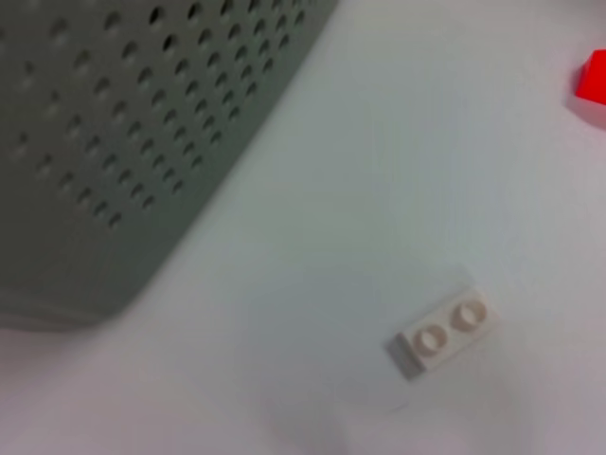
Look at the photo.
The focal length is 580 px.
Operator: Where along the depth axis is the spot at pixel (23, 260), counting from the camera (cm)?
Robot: That's 13.8 cm.
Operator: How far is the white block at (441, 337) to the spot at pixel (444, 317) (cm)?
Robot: Looks like 0.7 cm.
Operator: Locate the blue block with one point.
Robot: I don't see a blue block.
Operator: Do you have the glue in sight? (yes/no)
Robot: No
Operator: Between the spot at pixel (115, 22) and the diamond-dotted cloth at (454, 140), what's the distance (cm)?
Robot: No diamond-dotted cloth in view, so I can't say.
